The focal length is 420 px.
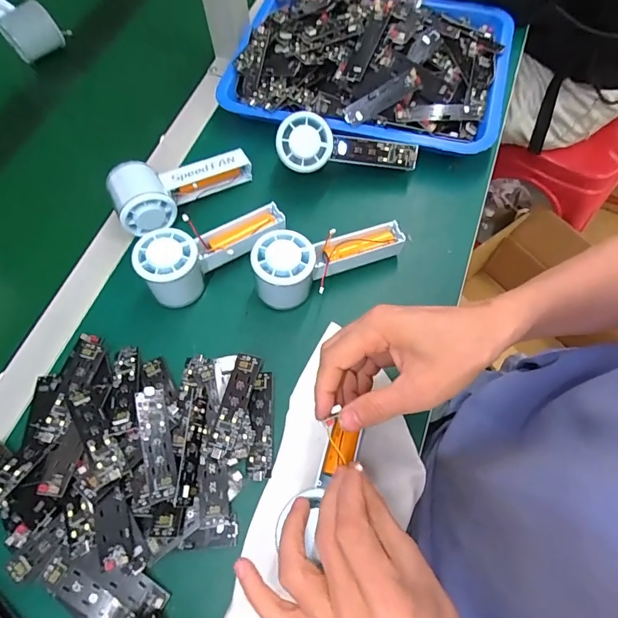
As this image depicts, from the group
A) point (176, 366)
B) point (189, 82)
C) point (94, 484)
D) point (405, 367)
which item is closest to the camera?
point (405, 367)

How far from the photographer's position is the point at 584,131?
83.9 cm

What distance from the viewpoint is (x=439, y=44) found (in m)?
0.483

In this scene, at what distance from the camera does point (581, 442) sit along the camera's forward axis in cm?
31.0

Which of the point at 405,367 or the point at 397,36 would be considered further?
the point at 397,36

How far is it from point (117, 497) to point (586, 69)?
3.221 feet

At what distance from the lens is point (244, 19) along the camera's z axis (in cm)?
52.2

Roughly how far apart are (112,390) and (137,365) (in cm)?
3.1

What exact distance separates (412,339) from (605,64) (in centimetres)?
80.6

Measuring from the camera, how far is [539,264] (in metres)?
1.020

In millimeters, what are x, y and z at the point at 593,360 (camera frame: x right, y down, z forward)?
(265, 48, 389)

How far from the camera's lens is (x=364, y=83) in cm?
47.3

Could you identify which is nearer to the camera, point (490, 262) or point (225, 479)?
point (225, 479)

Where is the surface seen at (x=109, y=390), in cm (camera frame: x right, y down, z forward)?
(-17.7, 7.2, 37.2)

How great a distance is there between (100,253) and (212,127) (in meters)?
0.203

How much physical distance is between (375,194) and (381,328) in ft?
0.828

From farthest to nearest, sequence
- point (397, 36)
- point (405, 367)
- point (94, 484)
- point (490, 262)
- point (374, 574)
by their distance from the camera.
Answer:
1. point (490, 262)
2. point (397, 36)
3. point (94, 484)
4. point (405, 367)
5. point (374, 574)

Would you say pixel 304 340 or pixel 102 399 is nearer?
pixel 102 399

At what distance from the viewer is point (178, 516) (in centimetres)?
32.7

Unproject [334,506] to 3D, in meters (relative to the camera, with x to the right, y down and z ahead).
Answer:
(0.016, 0.121, 0.256)

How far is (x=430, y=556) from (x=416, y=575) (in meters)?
0.238

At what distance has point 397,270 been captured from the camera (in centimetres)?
44.0

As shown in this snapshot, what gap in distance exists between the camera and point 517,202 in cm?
138.0
